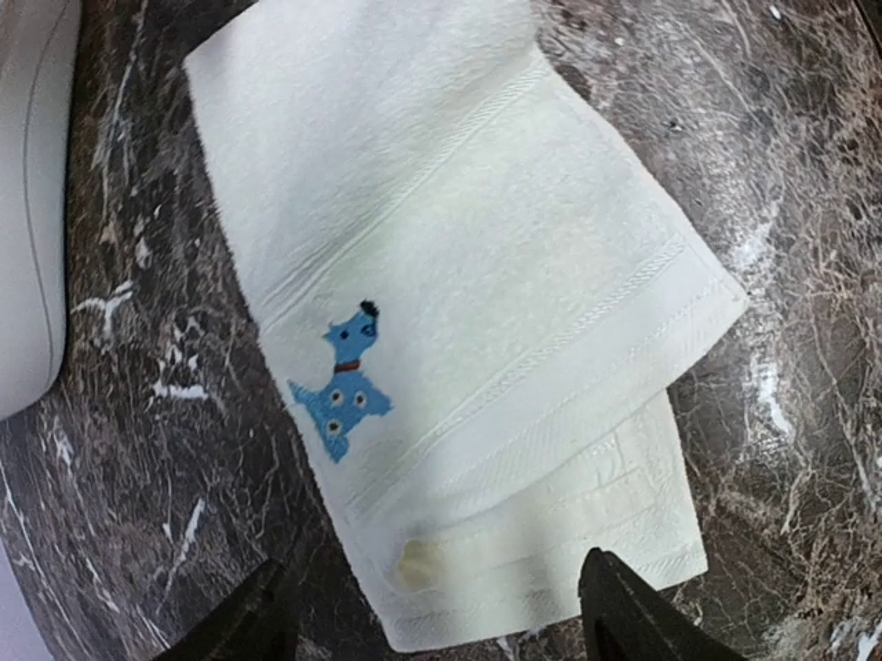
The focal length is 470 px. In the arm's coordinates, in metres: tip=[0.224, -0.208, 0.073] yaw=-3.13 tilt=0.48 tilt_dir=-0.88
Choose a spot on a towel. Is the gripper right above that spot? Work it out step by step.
Towel: pixel (478, 292)
Where the gripper would land: (489, 499)
Gap right in the picture: about -0.003 m
Gap up in the picture: about 0.063 m
Picture right, in the arm's axes = (cos(yaw), sin(yaw)) = (cos(-3.13), sin(-3.13)) = (-1.000, -0.012)
Picture up, in the arm's axes = (-sin(yaw), cos(yaw)) = (0.012, -1.000)
Move = gap right * picture right + gap up * picture up = -0.003 * (-1.000, -0.012) + 0.063 * (0.012, -1.000) = (0.004, -0.063) m
Goal = tip + move = (0.224, -0.208) + (0.004, -0.063) = (0.228, -0.271) m
Length of the move = sqrt(0.004^2 + (-0.063)^2) = 0.063 m
Lined up (within 0.02 m)? 0.063 >= 0.02, so no
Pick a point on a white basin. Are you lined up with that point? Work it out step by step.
White basin: pixel (35, 299)
Where the gripper would land: (489, 499)
Gap right in the picture: about -0.238 m
Gap up in the picture: about 0.072 m
Picture right, in the arm's axes = (cos(yaw), sin(yaw)) = (cos(-3.13), sin(-3.13)) = (-1.000, -0.012)
Picture up, in the arm's axes = (-sin(yaw), cos(yaw)) = (0.012, -1.000)
Move = gap right * picture right + gap up * picture up = -0.238 * (-1.000, -0.012) + 0.072 * (0.012, -1.000) = (0.239, -0.069) m
Goal = tip + move = (0.224, -0.208) + (0.239, -0.069) = (0.463, -0.277) m
Length of the move = sqrt(0.239^2 + (-0.069)^2) = 0.249 m
Lined up (within 0.02 m)? 0.249 >= 0.02, so no
